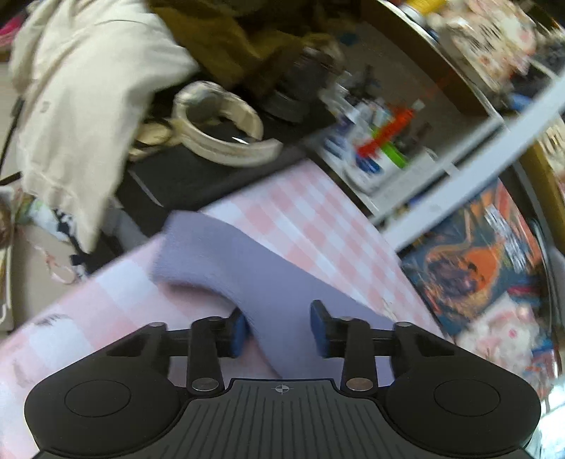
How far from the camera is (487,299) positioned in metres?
0.337

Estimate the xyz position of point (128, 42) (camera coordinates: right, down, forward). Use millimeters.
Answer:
(-123, -160, 136)

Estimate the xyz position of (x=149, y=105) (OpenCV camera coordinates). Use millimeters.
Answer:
(-107, -109, 169)

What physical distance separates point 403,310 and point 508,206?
25.3cm

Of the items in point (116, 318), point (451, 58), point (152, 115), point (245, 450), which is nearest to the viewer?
point (245, 450)

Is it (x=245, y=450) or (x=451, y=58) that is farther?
(x=451, y=58)

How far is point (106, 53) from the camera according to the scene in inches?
5.07

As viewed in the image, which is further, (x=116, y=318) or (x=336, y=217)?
(x=336, y=217)

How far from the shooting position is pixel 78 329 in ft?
0.305

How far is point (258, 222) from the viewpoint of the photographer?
0.743 ft

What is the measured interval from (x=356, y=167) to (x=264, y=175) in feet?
0.805

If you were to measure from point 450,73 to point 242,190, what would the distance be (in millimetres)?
434

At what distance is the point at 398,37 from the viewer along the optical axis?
39.6 cm

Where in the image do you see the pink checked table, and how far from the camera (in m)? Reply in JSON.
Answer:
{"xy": [304, 219], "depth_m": 0.280}

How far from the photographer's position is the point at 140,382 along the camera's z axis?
5.5 cm

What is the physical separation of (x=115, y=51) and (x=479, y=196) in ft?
1.589

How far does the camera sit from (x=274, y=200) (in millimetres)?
263

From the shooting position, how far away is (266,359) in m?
0.146
